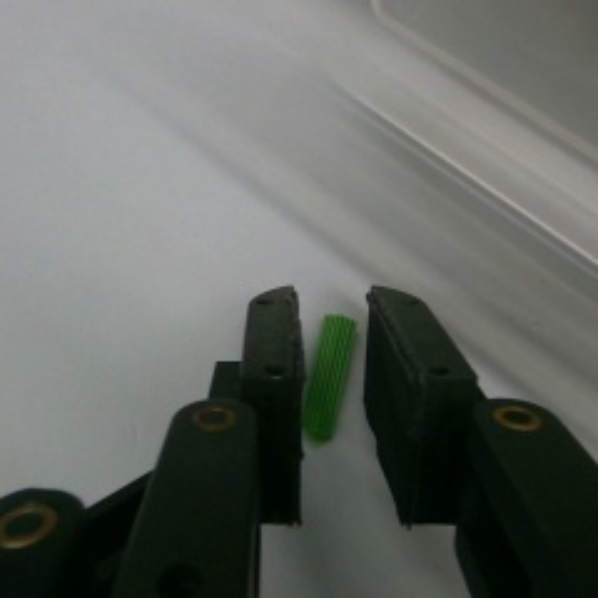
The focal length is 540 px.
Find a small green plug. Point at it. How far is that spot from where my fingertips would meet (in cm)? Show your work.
Where the fingertips would meet: at (328, 330), depth ≈ 11.2 cm
Small green plug: at (330, 372), depth ≈ 10.7 cm
Ahead = object depth − fingertip depth = 10.7 − 11.2 = -0.5 cm
Right of the fingertips ≈ 0.0 cm
Down from the fingertips ≈ 0.8 cm
Distance = √(ahead² + right² + down²) = √((-0.5)² + 0.0² + 0.8²) = 0.9 cm
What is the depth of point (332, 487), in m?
0.108
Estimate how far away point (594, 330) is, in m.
0.112
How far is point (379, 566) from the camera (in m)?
0.104
